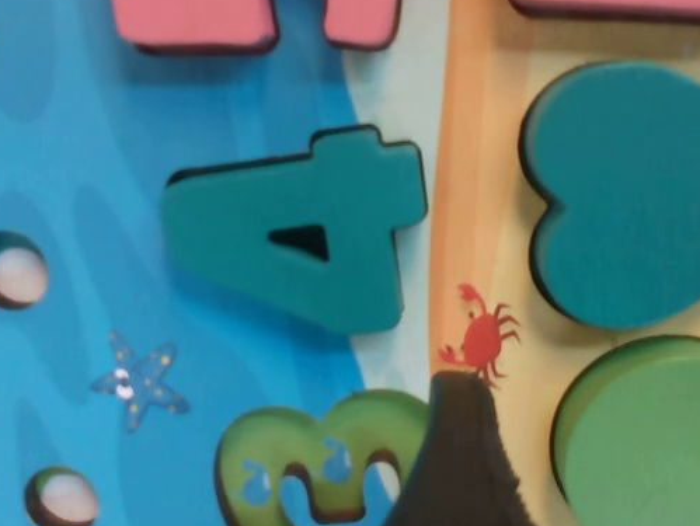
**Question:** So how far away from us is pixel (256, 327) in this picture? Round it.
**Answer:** Roughly 0.14 m.

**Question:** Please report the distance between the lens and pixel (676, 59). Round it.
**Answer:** Roughly 0.12 m.

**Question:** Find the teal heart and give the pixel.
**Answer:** (660, 192)

